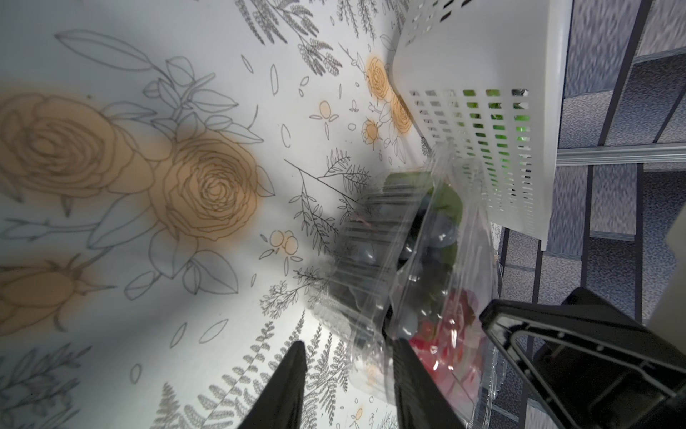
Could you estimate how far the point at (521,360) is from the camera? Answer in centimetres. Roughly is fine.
Close to 13 centimetres.
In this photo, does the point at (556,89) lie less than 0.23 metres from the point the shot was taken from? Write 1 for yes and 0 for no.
1
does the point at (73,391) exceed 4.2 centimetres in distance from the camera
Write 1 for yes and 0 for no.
1
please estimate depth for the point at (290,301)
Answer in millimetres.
The depth is 136 millimetres.
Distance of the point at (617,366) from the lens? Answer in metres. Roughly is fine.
That's 0.12 metres.
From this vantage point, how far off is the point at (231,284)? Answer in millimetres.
Depth: 110 millimetres.
